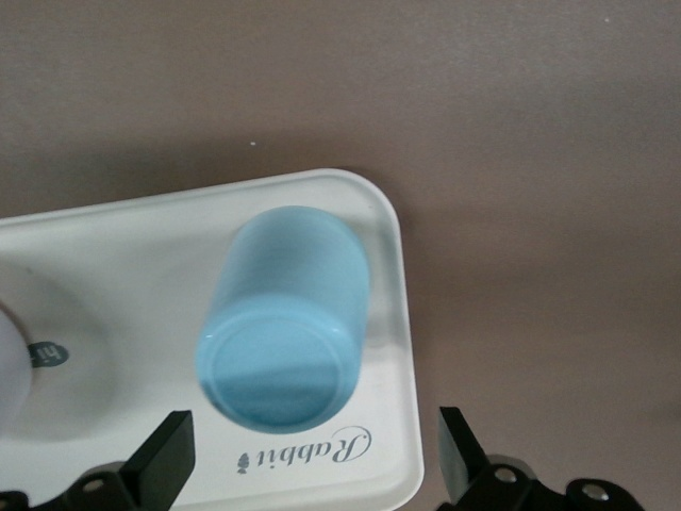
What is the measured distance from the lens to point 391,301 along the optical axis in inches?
8.72

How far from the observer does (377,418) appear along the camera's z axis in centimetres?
24.9

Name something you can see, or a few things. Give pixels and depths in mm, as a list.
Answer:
- beige tray [129, 245]: 207 mm
- light blue cup [285, 320]: 130 mm

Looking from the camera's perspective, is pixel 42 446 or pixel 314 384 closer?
pixel 314 384

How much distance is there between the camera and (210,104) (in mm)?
186

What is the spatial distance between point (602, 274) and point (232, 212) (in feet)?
0.653

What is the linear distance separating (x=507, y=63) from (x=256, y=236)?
0.136 m

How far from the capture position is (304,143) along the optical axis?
0.635ft

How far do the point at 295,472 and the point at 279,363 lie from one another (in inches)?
6.45

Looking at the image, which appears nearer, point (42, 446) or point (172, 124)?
point (172, 124)

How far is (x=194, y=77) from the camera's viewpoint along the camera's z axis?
7.17 inches

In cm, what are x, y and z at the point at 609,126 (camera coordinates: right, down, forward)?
(12.7, -6.4, 19.5)

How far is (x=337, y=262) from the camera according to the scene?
0.170 metres

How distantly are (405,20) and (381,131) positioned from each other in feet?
0.154

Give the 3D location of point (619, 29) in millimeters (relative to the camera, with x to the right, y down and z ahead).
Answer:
(122, -102, 181)

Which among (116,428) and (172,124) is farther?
(116,428)

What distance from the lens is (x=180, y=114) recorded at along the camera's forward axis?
187mm

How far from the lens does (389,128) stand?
0.632ft
